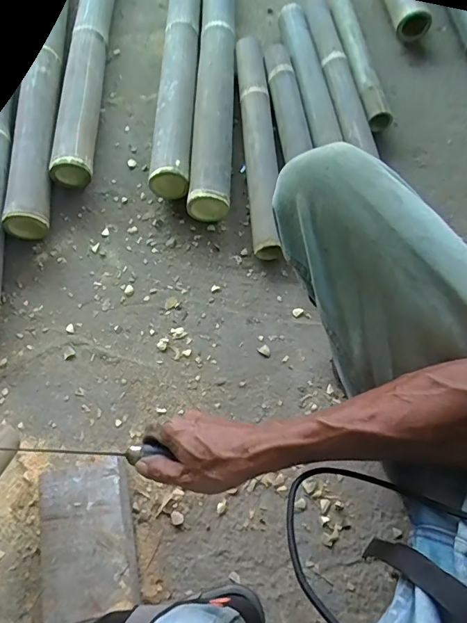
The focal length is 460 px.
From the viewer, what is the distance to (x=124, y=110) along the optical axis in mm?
1050

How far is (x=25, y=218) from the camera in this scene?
0.855m

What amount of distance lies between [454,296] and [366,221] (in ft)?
0.339

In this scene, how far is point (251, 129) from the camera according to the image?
93.4cm

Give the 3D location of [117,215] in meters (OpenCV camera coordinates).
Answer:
(-0.238, -0.196, 0.936)

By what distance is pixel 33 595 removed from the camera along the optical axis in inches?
25.70

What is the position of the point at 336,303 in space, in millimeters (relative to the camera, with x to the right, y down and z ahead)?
(102, -8, 453)

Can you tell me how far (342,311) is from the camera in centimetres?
45.3

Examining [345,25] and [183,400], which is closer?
[183,400]

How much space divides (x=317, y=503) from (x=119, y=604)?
307mm

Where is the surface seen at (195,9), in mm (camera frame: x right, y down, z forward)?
(-90, -714, 1081)

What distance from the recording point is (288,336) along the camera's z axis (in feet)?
2.665

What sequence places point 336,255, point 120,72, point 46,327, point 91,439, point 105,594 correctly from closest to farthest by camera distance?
point 336,255, point 105,594, point 91,439, point 46,327, point 120,72

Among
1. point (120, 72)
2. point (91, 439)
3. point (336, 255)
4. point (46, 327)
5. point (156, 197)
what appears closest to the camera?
point (336, 255)

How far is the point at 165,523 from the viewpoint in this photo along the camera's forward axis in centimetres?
69.3

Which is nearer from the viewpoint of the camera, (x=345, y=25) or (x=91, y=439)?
(x=91, y=439)

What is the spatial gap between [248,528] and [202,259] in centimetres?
48.1

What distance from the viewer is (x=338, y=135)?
0.912 metres

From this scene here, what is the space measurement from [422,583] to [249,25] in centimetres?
118.1

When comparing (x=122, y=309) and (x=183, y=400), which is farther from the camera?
(x=122, y=309)

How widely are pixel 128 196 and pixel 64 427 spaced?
47.9 centimetres

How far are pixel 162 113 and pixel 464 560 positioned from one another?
2.959 ft

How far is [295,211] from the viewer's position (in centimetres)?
45.9
